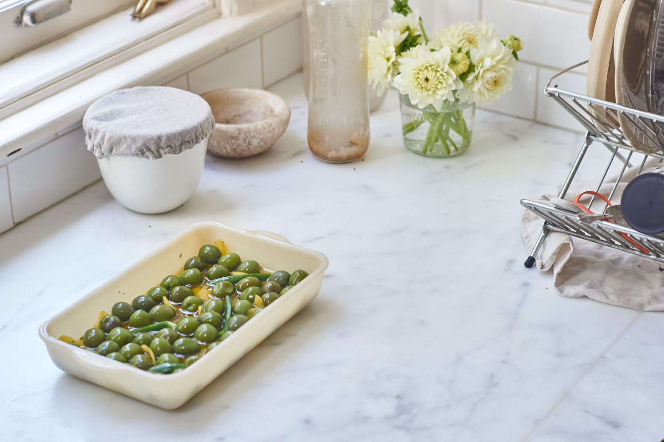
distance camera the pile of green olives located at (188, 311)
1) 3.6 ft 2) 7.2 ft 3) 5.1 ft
1
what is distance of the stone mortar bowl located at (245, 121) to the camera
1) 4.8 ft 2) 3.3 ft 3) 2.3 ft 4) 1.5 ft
1
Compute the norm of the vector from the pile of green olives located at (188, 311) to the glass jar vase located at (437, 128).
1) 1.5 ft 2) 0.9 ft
1
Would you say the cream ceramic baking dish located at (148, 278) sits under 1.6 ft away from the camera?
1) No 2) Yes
1
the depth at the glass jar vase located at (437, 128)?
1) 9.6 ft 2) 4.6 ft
2
